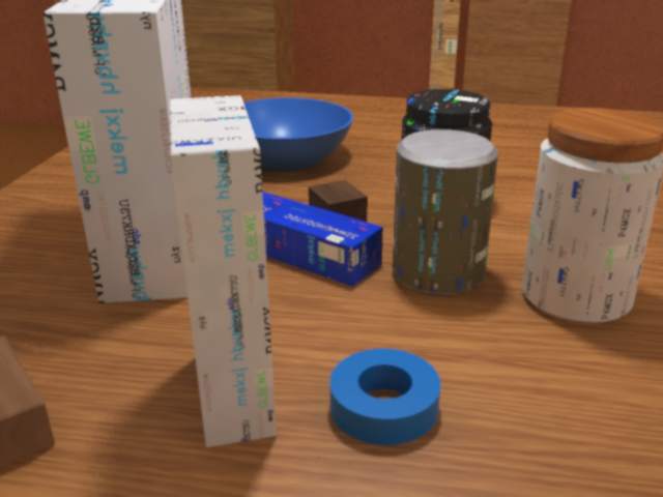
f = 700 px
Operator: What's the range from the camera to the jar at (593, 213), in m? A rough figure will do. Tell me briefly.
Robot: Roughly 0.45 metres.
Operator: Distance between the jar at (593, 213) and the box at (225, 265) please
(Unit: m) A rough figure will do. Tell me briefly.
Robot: Straight line: 0.25 metres.
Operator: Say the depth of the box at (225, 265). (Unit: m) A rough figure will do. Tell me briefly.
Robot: Roughly 0.34 metres from the viewpoint.
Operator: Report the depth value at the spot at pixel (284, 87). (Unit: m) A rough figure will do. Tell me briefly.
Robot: Approximately 2.28 metres.
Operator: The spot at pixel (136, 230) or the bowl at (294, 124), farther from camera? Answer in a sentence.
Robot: That's the bowl at (294, 124).
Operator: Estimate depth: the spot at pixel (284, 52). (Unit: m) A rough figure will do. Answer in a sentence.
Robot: It's roughly 2.24 metres from the lens.
